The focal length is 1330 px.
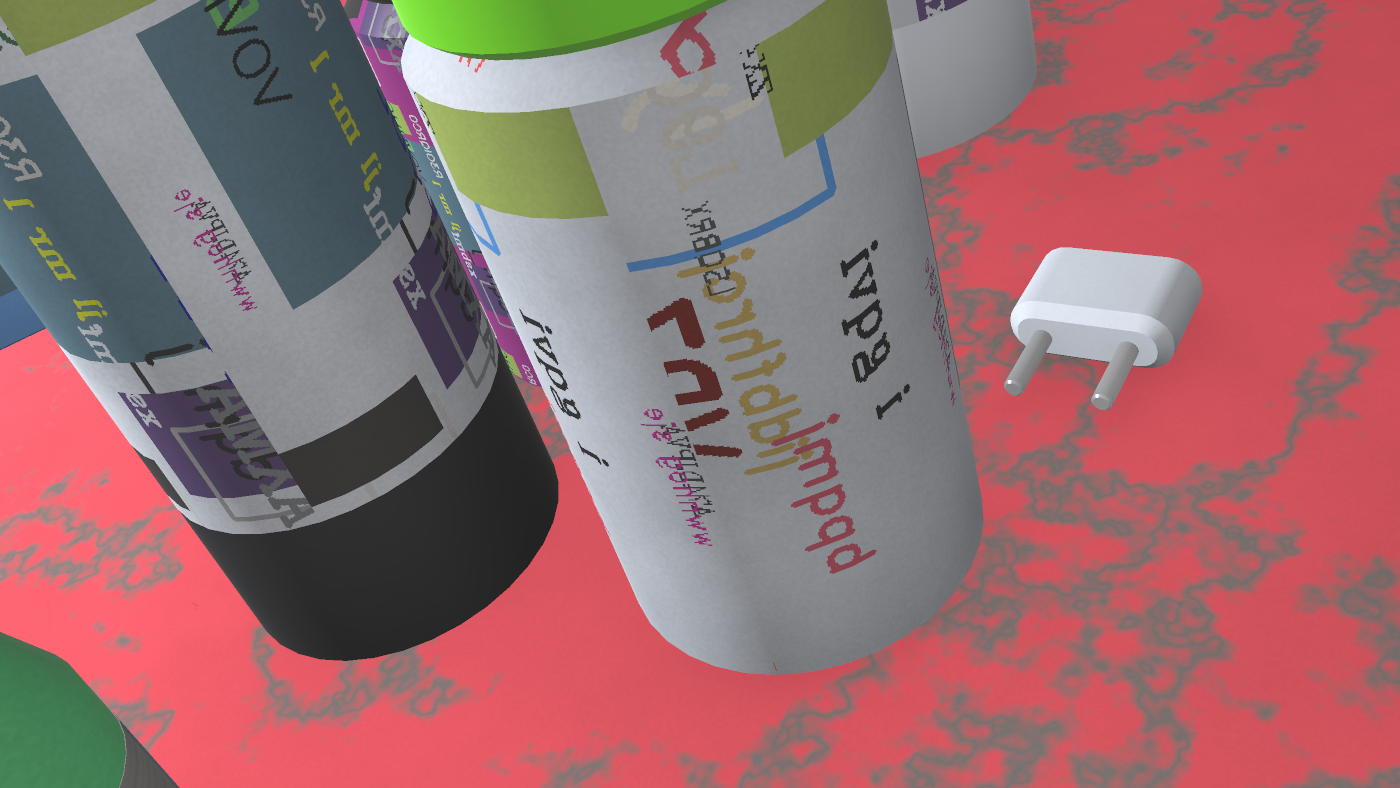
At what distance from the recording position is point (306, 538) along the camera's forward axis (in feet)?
0.86

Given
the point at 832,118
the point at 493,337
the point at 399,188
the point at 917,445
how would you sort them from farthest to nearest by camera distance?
the point at 493,337 → the point at 399,188 → the point at 917,445 → the point at 832,118

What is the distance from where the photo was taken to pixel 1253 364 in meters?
0.28

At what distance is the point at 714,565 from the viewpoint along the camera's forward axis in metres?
0.23

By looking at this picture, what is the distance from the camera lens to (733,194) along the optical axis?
0.18 metres

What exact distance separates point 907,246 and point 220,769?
17.6 centimetres

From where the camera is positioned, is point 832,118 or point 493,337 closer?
point 832,118

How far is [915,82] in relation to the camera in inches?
14.35

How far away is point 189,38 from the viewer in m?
0.21

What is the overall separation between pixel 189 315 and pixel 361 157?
41 millimetres

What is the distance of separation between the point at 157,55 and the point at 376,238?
0.168 ft

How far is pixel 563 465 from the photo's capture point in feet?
1.04

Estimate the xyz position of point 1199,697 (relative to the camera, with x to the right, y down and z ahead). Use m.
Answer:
(0.084, 0.051, 0.225)

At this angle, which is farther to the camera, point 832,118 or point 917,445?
point 917,445

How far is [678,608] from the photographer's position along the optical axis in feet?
0.80

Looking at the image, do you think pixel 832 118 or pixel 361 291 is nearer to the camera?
pixel 832 118

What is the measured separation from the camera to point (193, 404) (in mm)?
240

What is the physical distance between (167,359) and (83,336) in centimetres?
1.6

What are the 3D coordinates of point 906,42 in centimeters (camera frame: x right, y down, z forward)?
(5.5, -9.4, 35.7)

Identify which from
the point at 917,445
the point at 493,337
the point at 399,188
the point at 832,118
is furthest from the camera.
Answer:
the point at 493,337

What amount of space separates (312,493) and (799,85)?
0.431ft

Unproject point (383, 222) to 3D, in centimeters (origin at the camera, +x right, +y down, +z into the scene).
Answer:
(-5.8, -3.1, 24.4)

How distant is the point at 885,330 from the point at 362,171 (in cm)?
9.9
